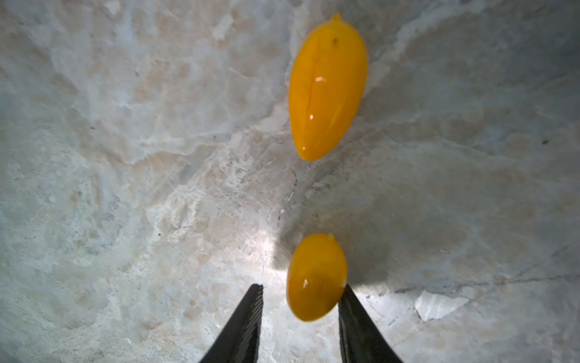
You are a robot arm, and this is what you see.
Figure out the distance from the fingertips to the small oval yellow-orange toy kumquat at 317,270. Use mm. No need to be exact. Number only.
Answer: 26
